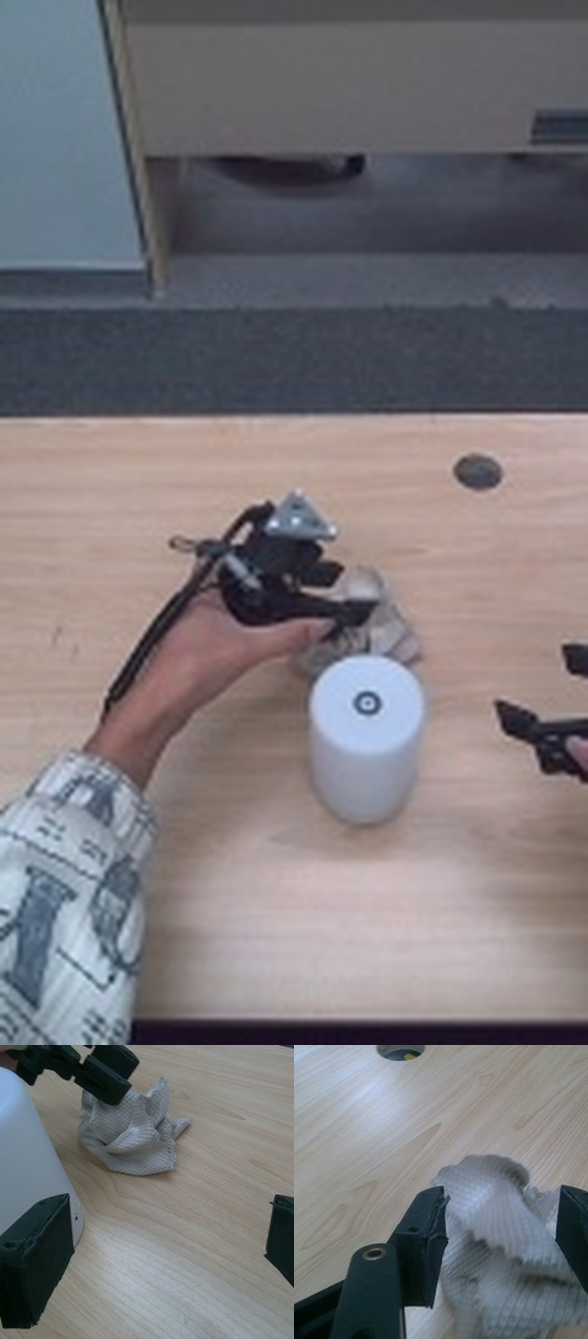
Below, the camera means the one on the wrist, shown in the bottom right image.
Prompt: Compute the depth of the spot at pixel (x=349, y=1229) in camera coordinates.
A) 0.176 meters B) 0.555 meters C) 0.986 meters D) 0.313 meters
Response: A

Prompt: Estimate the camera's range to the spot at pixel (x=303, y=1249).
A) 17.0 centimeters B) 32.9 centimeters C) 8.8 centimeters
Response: A

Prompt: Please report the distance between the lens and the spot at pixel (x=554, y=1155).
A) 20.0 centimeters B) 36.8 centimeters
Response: A

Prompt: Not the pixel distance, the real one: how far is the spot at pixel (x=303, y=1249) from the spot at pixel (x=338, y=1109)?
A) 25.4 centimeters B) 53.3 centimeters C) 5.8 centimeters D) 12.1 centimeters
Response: D

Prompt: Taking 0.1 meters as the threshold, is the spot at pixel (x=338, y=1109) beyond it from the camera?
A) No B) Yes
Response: B

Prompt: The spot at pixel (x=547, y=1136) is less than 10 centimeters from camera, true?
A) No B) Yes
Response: A

